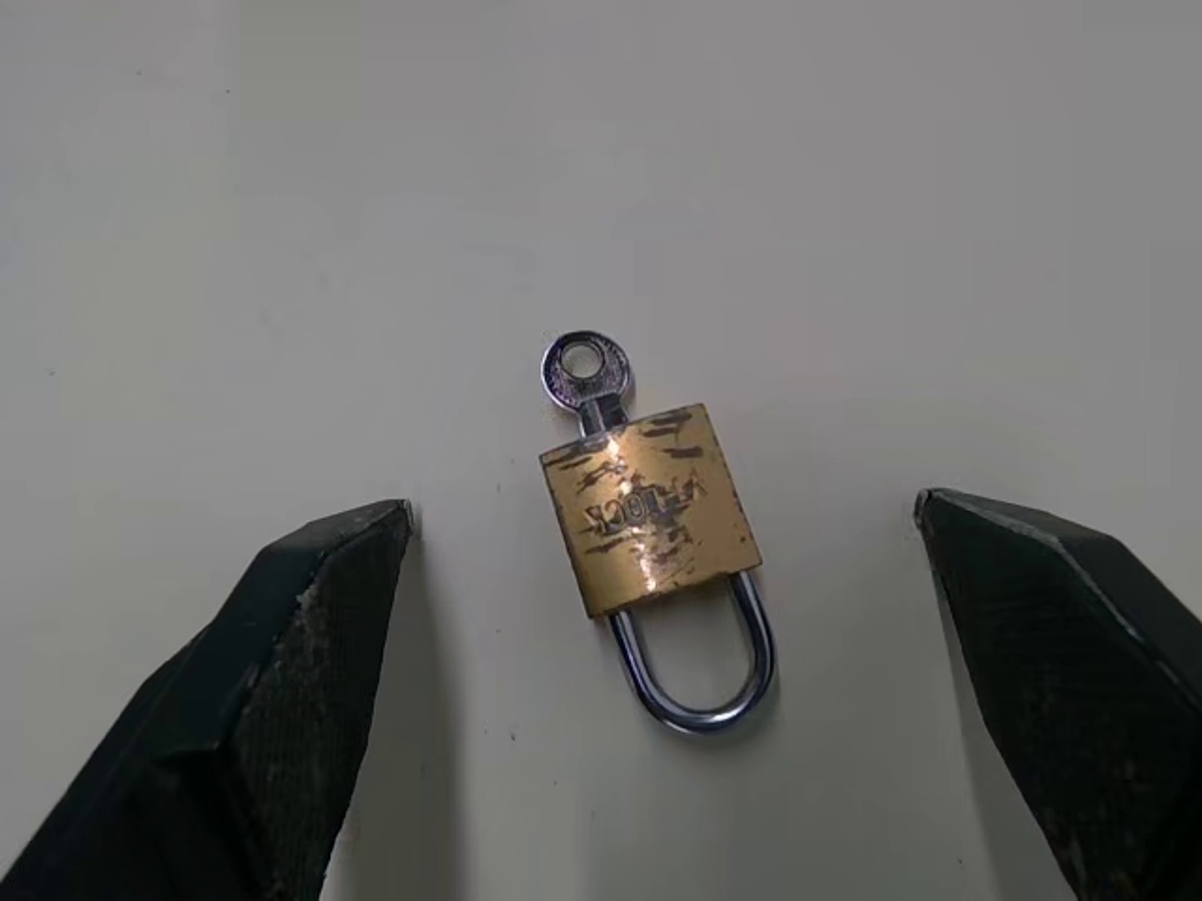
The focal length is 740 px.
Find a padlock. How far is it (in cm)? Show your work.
Location: (652, 520)
Edges: (596, 333), (718, 731)
Span in pixels = sqrt((718 - 596)^2 + (731 - 333)^2) = 416 px
Actual span: about 5.7 cm
Distance from the camera = focal length * actual span / span in pixels = 740 * 5.7 / 416 = 10.1 cm
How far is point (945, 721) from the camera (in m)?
0.095
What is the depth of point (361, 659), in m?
0.082
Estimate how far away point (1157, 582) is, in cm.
6.8
